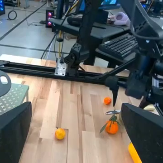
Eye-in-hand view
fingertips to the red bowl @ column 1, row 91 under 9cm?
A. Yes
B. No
B. No
